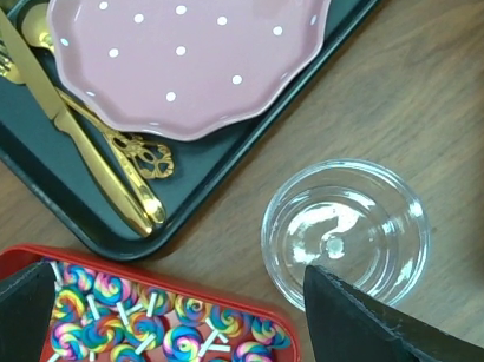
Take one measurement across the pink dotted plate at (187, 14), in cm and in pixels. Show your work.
True span: about 18.9 cm
Edges: (50, 25), (324, 25)
Apparent span = 324 - 50 = 274 px
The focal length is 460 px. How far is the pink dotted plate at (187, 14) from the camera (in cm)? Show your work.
Depth = focal length * true span / apparent span = 460 * 18.9 / 274 = 31.7 cm
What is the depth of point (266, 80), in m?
0.302
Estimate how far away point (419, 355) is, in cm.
7.9
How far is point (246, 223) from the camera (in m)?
0.302
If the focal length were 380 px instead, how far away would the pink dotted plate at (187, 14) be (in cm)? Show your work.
Depth = focal length * true span / apparent span = 380 * 18.9 / 274 = 26.2 cm
